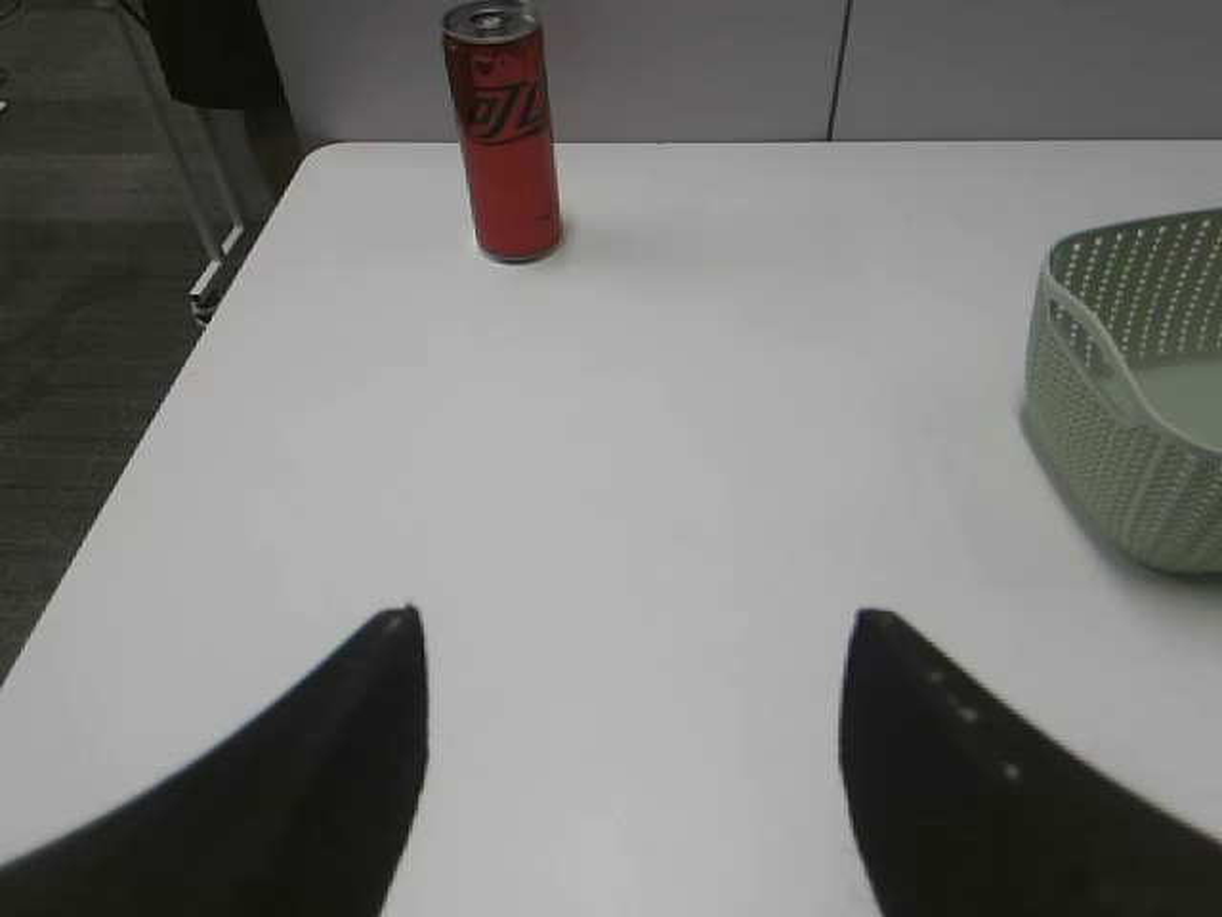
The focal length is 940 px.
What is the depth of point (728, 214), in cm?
62.6
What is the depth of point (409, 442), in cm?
49.5
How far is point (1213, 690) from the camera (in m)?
0.381
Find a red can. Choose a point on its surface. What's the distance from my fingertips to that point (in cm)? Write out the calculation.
Where the fingertips would meet: pixel (628, 674), depth ≈ 12.0 cm
Red can: pixel (506, 130), depth ≈ 54.5 cm
Ahead = object depth − fingertip depth = 54.5 − 12.0 = 42.5 cm
Right of the fingertips ≈ -6.3 cm
Down from the fingertips ≈ -20.3 cm
Distance = √(ahead² + right² + down²) = √(42.5² + (-6.3)² + (-20.3)²) = 47.5 cm
